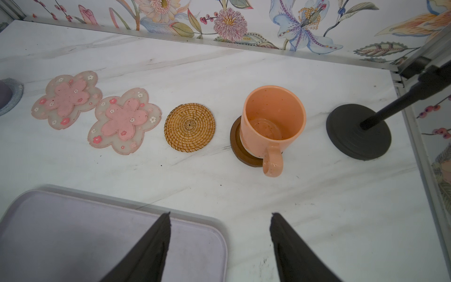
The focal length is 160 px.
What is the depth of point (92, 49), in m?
0.44
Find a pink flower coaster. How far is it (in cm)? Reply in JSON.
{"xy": [127, 116], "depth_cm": 34.8}
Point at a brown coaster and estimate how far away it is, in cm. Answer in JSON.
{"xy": [245, 157], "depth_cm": 29.7}
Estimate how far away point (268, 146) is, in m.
0.22
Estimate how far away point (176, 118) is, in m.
0.34
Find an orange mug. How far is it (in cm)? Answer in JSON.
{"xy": [273, 118], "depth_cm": 30.0}
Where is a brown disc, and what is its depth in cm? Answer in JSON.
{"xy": [190, 125], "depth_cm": 33.2}
